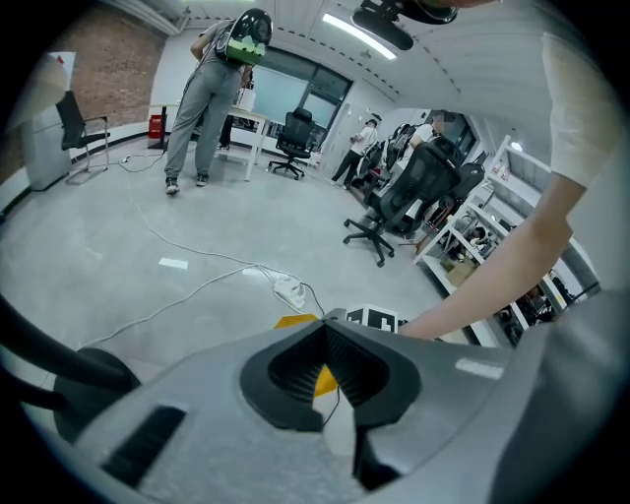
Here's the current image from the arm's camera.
Verify: point (x=201, y=316) has smaller depth from the camera than point (x=381, y=240).
A) No B) Yes
Answer: B
Point (x=191, y=216) is how far from the camera?
A) 42 cm B) 84 cm
Answer: B
depth from camera for point (x=390, y=196)
A) 447 cm B) 215 cm C) 103 cm D) 930 cm
Answer: C
which one is more distant point (x=428, y=280) or point (x=374, y=271)
A) point (x=374, y=271) B) point (x=428, y=280)
Answer: B
